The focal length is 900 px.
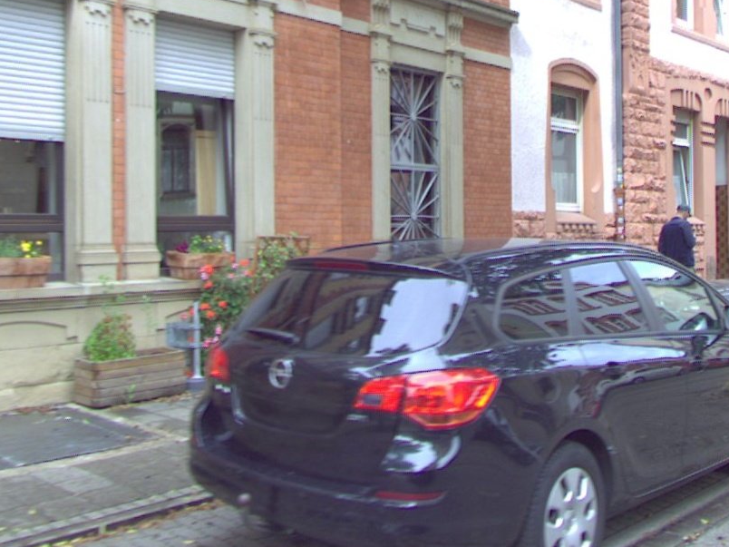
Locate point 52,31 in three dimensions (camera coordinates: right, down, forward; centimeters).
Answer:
(-270, -201, 756)

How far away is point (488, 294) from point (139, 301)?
16.1ft

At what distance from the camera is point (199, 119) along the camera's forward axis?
32.1 feet

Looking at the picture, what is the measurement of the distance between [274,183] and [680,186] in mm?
10618

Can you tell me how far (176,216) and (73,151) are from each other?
132cm

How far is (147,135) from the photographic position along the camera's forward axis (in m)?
9.88

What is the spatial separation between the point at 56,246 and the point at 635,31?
10.5 meters

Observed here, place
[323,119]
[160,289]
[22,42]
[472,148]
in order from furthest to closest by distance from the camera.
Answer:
[472,148] > [323,119] > [160,289] > [22,42]

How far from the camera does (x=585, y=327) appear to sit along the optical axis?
451cm

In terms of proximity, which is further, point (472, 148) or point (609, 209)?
point (609, 209)

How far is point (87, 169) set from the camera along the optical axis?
7.61 meters

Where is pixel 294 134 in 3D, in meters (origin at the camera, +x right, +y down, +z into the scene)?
(-0.74, -1.41, 9.42)

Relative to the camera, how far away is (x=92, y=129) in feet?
25.1

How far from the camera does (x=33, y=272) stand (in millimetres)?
7202

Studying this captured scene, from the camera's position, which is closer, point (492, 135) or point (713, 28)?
point (492, 135)

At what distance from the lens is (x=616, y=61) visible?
14840mm

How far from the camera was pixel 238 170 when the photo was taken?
357 inches

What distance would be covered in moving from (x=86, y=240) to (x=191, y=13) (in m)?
2.37

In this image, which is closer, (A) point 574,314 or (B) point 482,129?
(A) point 574,314

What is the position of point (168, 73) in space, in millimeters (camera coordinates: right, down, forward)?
(-1887, -1853, 8486)

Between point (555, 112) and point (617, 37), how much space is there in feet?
5.35

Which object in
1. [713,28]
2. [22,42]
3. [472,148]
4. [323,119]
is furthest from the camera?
[713,28]

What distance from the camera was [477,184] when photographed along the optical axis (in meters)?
12.1
